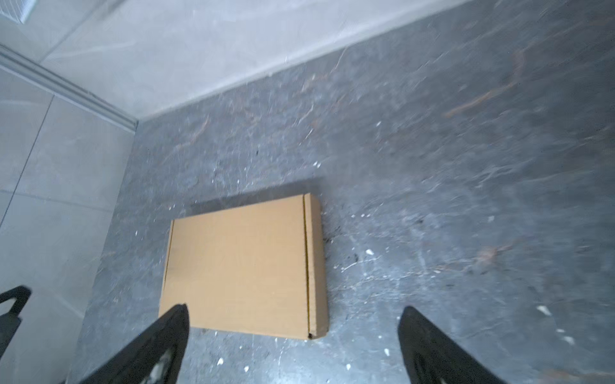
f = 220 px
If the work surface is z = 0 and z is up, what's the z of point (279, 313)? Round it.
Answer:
Its height is 2 inches.
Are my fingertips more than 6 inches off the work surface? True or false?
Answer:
True.
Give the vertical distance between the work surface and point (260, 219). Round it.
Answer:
Its height is 2 inches.
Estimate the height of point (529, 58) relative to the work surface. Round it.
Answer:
Its height is 0 inches.
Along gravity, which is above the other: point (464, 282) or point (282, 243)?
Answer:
It's point (282, 243).
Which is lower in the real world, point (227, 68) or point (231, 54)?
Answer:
It's point (227, 68).
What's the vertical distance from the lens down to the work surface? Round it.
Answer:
It's 12 inches up.
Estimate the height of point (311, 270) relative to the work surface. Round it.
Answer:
It's 2 inches up.
